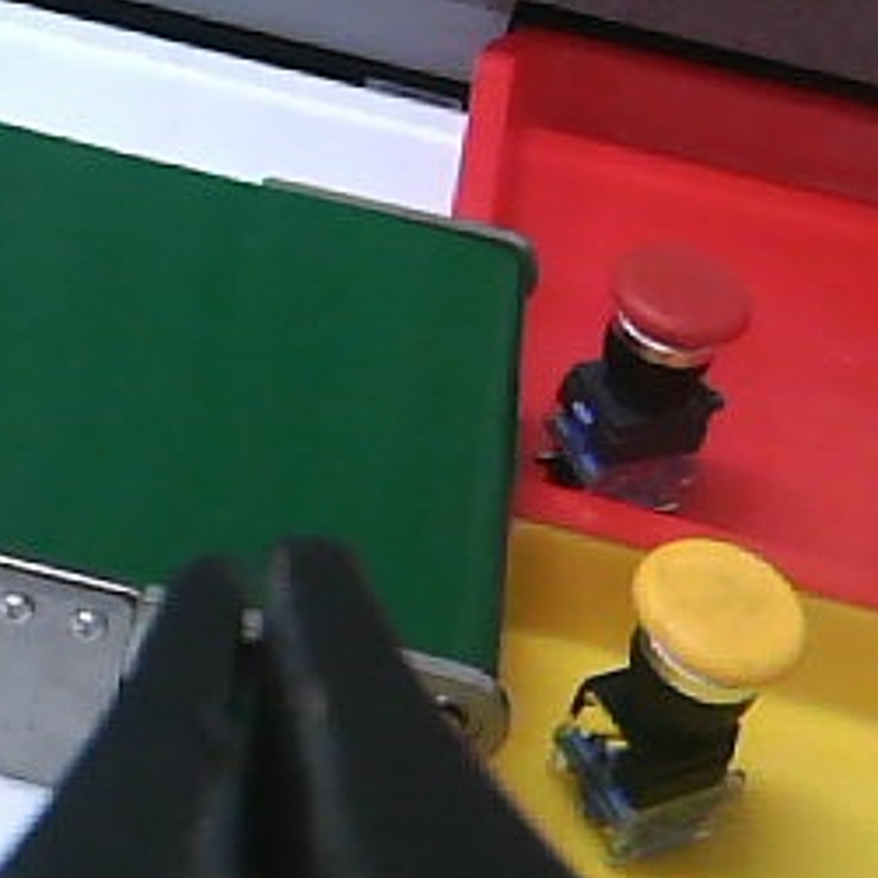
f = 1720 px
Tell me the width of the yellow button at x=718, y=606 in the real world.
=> 3.6 cm.
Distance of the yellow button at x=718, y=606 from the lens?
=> 37.4 cm.
